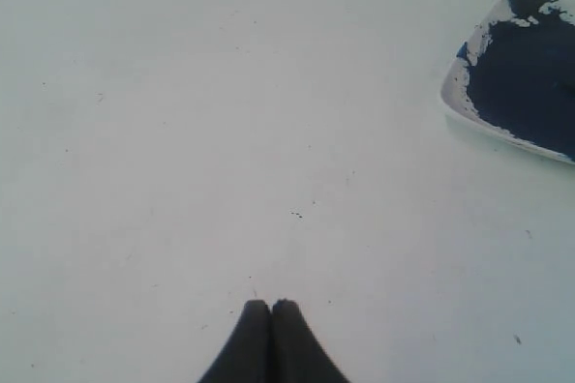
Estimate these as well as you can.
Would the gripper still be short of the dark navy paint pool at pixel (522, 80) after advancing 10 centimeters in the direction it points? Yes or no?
Yes
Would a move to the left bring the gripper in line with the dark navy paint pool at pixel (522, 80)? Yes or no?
No
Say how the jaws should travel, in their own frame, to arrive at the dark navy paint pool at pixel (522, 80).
Right 20.8 centimeters / up 3.2 centimeters / forward 30.1 centimeters
